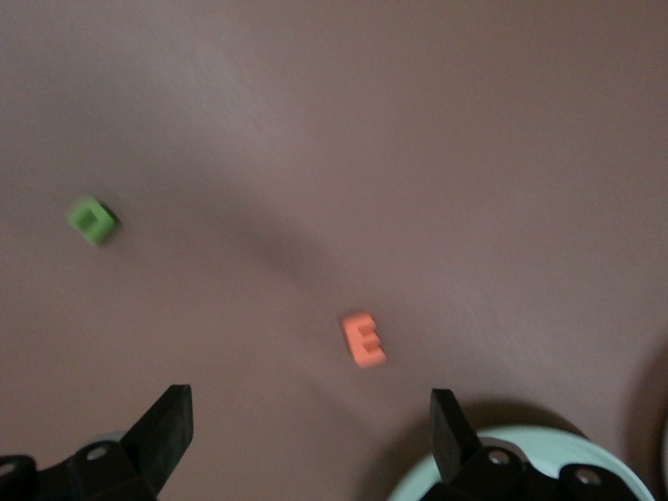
The gripper should steer clear of the green letter at x=92, y=219. Does that mean moving down or up in the image?
A. down
B. up
Answer:
A
To bring the green letter at x=92, y=219 to the orange letter at x=364, y=338, should the robot move it toward the left or the right side of the image?
A. right
B. left
Answer:
A
With respect to the picture, does the orange letter at x=364, y=338 head down or up to reach the green letter at x=92, y=219?
A. down
B. up
Answer:
B
Does a 15 centimetres forward stroke of the gripper carry the fingertips past the green letter at x=92, y=219?
A. Yes
B. No
Answer:
A
